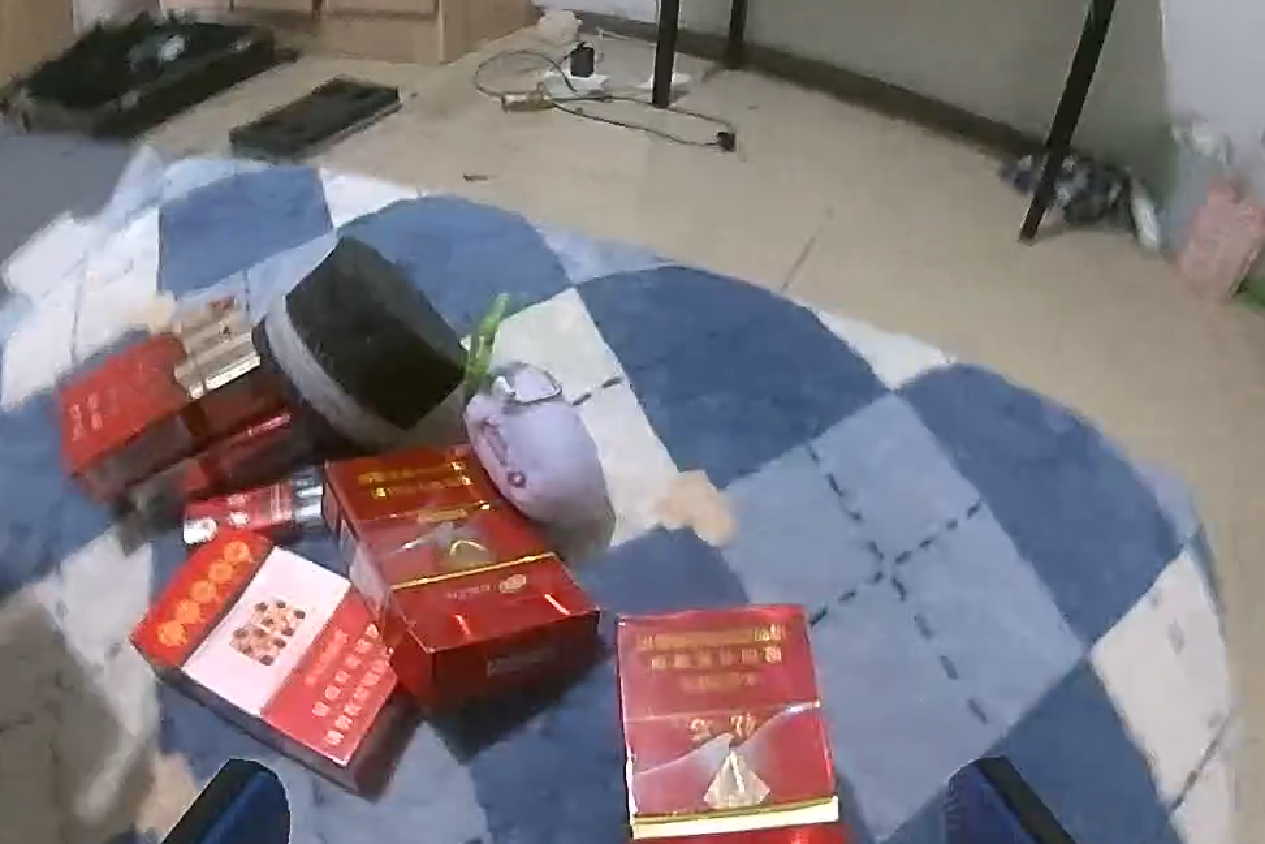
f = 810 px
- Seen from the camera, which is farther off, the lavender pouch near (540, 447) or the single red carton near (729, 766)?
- The lavender pouch
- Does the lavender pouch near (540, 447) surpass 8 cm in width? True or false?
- False
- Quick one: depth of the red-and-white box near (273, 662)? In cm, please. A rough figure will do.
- 23 cm
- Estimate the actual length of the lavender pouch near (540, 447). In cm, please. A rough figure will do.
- 6 cm
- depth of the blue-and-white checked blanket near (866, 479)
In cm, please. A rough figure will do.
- 29 cm
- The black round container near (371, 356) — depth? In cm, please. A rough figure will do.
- 26 cm
